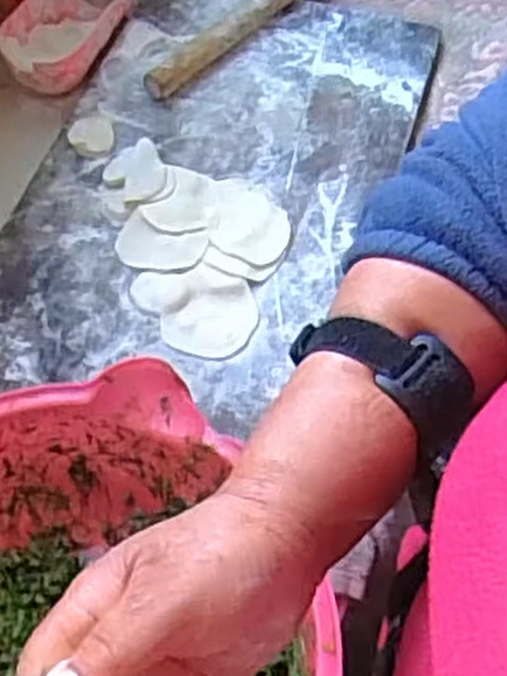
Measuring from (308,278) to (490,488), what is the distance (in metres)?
0.392

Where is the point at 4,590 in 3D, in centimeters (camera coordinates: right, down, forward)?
(-15.7, 15.8, 55.0)

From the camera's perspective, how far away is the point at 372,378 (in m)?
0.375

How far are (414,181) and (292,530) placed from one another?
0.175m

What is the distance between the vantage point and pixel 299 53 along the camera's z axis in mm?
839

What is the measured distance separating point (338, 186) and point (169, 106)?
0.575ft

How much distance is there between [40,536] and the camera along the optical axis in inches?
22.86

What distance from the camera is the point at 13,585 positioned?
0.554m

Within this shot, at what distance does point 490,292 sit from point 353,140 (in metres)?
0.415

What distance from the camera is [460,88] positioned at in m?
0.833

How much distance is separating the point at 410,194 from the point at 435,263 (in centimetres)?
3.7

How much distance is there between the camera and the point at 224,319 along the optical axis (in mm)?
661

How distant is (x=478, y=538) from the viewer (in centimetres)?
30.8

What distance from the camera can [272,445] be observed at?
0.358 meters

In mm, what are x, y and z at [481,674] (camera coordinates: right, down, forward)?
(68, 101, 275)

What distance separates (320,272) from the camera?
2.276ft

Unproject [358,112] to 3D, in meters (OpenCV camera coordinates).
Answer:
(0.092, -0.203, 0.799)

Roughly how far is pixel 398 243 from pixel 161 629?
19.6 cm
